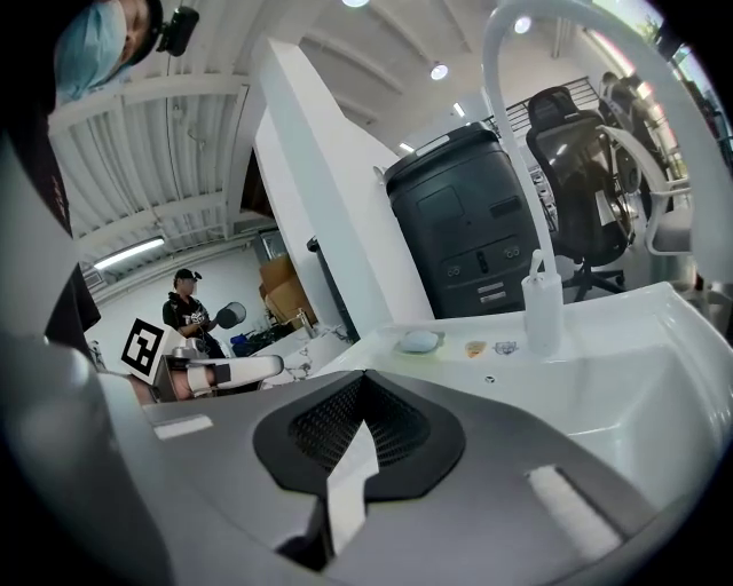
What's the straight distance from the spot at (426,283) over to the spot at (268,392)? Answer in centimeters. 71.4
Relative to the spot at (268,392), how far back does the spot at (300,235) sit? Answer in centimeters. 136.4
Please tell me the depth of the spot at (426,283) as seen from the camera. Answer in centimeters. 71.4
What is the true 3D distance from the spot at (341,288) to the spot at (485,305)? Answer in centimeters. 56.2
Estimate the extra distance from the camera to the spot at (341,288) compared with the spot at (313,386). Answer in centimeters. 56.0
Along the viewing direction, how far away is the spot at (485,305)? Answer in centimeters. 60.3
